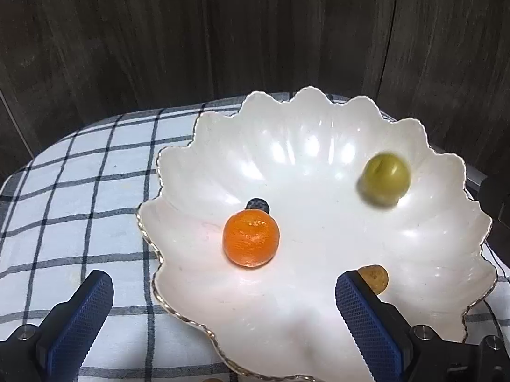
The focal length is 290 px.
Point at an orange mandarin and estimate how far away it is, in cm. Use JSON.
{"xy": [251, 239], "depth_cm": 20.9}
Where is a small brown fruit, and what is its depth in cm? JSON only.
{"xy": [376, 276], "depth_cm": 18.5}
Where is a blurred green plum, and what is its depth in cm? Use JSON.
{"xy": [385, 179], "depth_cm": 23.4}
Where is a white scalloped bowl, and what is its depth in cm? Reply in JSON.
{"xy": [321, 323], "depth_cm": 18.8}
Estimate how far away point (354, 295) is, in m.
0.089
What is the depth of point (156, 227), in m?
0.200
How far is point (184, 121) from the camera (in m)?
0.375
